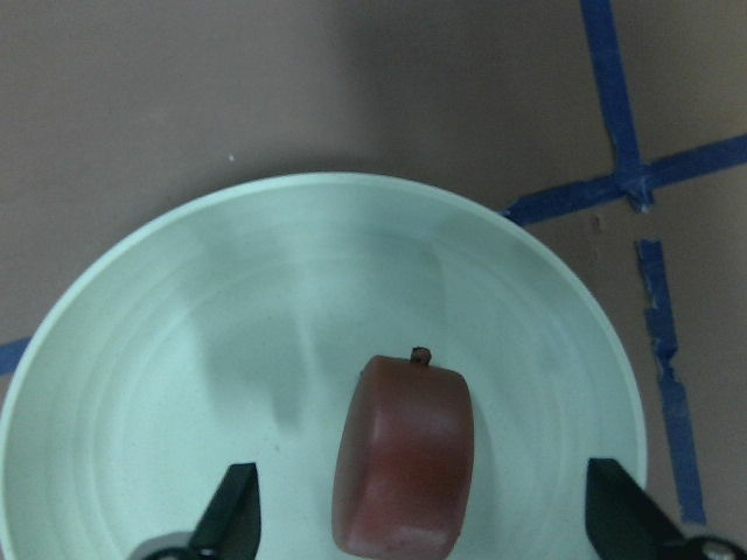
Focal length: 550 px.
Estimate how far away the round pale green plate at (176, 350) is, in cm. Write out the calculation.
Actual span ≈ 17.7 cm
Edge pixels: (19, 366), (630, 366)
Span in pixels = 630 - 19 = 611 px
Depth = focal length × actual span / span in pixels = 550 × 17.7 / 611 = 15.9 cm
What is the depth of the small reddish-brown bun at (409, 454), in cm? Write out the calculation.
Actual span ≈ 3.9 cm
Edge pixels: (339, 445), (472, 463)
Span in pixels = √((472 - 339)² + (463 - 445)²) = 134 px
Depth = focal length × actual span / span in pixels = 550 × 3.9 / 134 = 16.0 cm
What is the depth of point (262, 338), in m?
0.178
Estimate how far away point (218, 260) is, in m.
0.164
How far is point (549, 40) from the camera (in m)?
0.174
